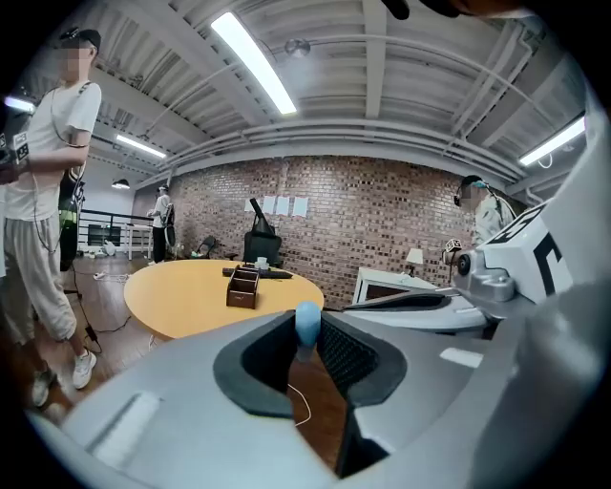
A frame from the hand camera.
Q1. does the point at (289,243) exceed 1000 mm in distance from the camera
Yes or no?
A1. yes

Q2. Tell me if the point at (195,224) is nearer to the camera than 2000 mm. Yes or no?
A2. no

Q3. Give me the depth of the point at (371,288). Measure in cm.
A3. around 183.6 cm

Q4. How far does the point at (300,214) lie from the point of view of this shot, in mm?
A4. around 2172 mm

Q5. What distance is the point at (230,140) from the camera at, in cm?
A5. around 221.2 cm

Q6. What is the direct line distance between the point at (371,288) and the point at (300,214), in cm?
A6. around 150.2 cm

